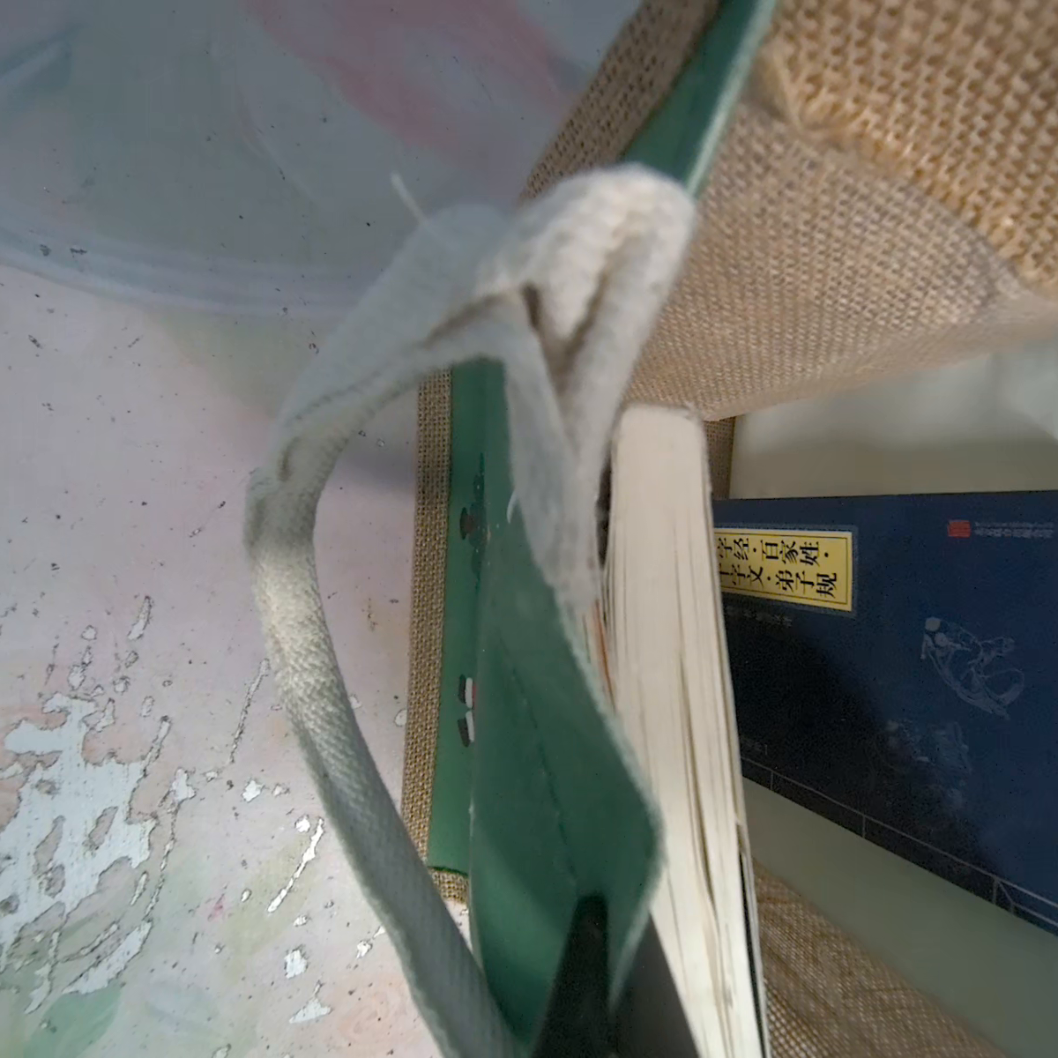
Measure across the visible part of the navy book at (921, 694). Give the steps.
Physical size ~ 11.3 cm
Edge pixels: (916, 495), (927, 868)
Apparent size = sqrt((927 - 916)**2 + (868 - 495)**2) = 373 px
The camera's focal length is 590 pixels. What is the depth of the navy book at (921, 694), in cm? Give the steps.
Distance from the camera = focal length * physical size / apparent size = 590 * 11.3 / 373 = 17.9 cm
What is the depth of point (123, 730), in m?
0.23
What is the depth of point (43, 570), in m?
0.21
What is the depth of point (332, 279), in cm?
24.2
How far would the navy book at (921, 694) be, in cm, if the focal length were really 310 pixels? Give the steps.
Distance from the camera = focal length * physical size / apparent size = 310 * 11.3 / 373 = 9.4 cm
